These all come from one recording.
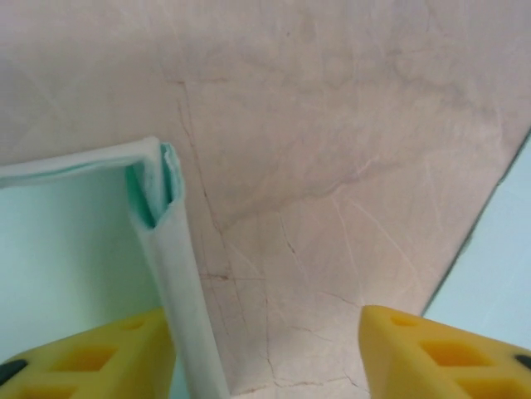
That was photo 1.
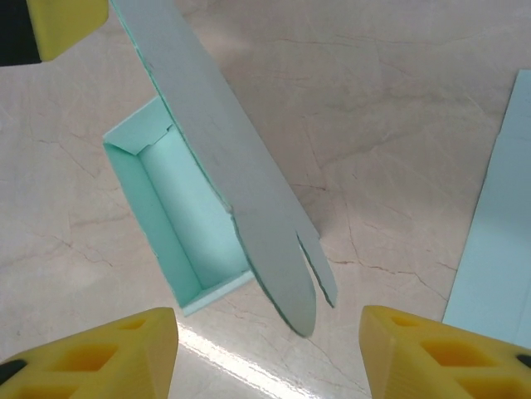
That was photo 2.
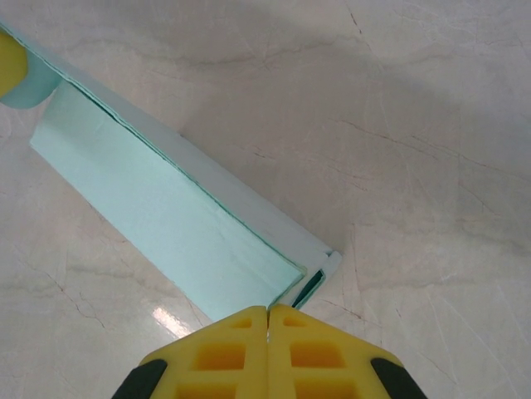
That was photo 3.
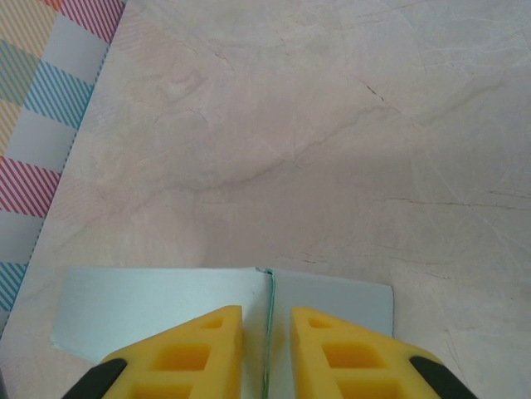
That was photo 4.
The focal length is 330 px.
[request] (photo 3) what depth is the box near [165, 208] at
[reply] 130 mm
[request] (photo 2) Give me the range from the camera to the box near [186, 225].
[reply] 267 mm
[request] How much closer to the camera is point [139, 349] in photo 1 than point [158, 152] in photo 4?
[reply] 290 mm
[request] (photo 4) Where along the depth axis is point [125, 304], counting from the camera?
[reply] 142 mm
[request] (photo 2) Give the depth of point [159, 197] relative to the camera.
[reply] 277 mm
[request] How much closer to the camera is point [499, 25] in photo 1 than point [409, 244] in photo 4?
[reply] 64 mm
